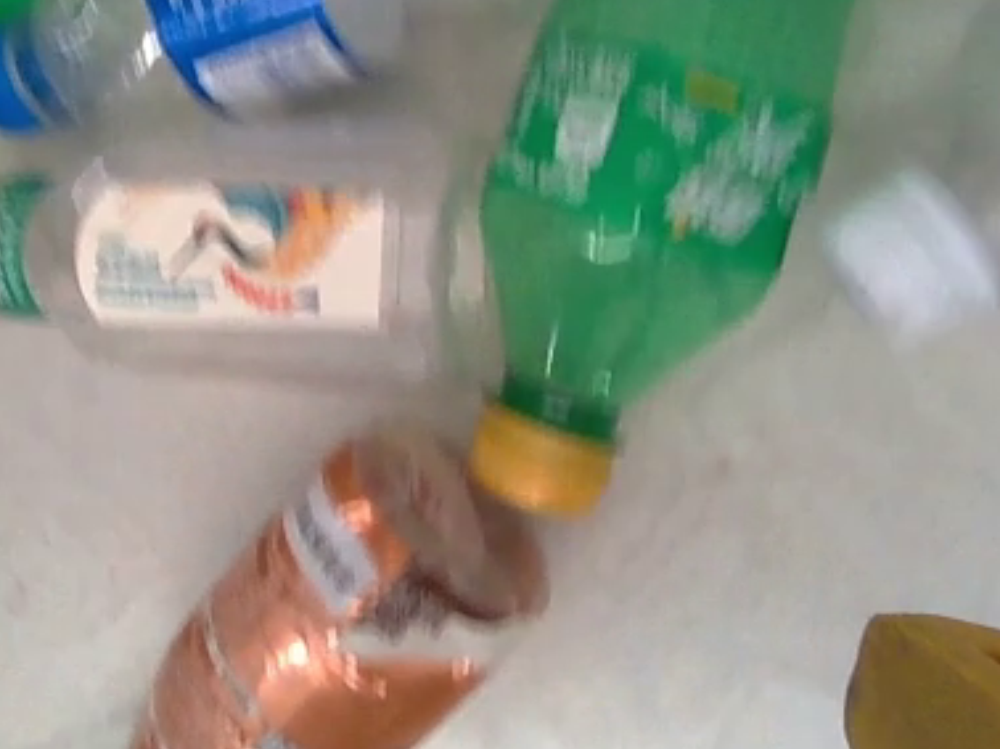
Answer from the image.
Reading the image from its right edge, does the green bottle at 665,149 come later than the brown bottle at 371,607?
no

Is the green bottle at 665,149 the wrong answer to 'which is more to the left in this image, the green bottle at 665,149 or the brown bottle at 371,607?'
yes

